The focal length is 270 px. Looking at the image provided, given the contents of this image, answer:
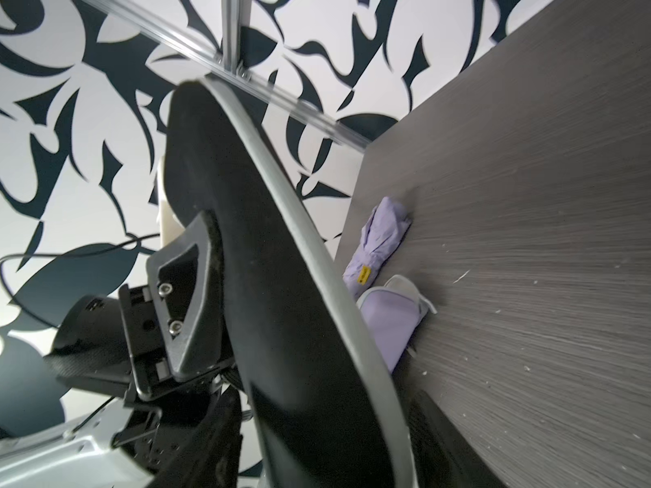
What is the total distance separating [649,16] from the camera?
0.227 metres

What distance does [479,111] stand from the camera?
0.387m

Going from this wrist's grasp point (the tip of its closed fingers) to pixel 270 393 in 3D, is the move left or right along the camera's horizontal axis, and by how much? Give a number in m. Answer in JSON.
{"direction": "left", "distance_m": 0.021}

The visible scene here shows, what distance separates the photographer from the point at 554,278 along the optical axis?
0.740 feet

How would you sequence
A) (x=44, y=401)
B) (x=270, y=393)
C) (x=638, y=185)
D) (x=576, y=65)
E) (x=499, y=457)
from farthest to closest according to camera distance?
(x=44, y=401) → (x=576, y=65) → (x=499, y=457) → (x=638, y=185) → (x=270, y=393)

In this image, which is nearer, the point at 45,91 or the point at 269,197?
the point at 269,197

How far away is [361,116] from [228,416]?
723mm

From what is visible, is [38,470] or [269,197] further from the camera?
[38,470]

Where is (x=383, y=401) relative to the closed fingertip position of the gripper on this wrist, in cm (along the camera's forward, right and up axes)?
(-3.3, 0.9, 1.8)

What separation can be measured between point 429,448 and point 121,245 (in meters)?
0.734

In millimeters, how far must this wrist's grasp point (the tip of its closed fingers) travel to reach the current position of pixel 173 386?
115

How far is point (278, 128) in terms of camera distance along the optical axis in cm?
74.4

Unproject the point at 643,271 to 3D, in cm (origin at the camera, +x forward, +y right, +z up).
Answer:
(17.8, 21.6, -1.7)

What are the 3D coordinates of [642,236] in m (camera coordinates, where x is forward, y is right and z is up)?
(0.184, 0.223, 0.005)

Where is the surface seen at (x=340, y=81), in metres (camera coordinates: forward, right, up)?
(0.615, 0.035, 0.340)

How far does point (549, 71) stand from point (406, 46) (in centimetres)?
25.6

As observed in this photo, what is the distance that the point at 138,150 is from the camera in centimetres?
64.2

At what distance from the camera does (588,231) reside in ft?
0.704

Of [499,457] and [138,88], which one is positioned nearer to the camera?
[499,457]

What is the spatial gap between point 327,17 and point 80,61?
1.811 ft

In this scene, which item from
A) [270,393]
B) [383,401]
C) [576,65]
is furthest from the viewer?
[576,65]

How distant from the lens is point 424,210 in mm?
428

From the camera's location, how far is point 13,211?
570 mm

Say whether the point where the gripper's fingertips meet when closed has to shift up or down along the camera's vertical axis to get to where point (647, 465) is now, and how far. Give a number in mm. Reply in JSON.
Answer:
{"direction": "down", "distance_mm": 68}

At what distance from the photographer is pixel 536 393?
0.211 m

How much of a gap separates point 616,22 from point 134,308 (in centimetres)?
45.8

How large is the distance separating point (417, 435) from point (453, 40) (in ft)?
1.795
